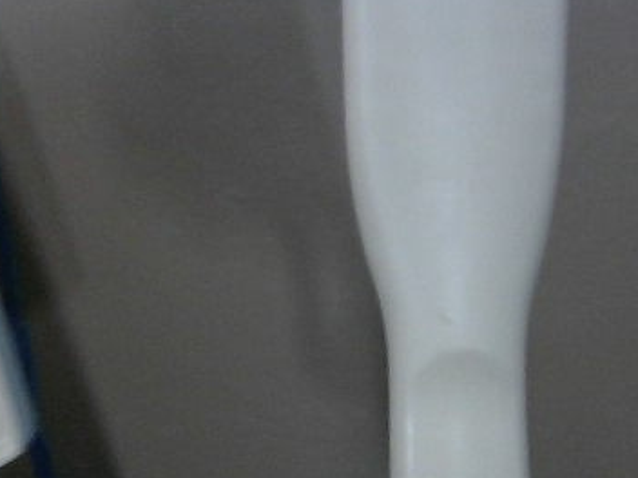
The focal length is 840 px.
Given the surface at (x=104, y=408) and the surface at (x=432, y=411), the farther one from the lens is the surface at (x=104, y=408).
The camera is separated from the surface at (x=502, y=174) by 13.8 centimetres.
The estimated distance from the surface at (x=432, y=411) to the surface at (x=252, y=78) is 20.9 centimetres.
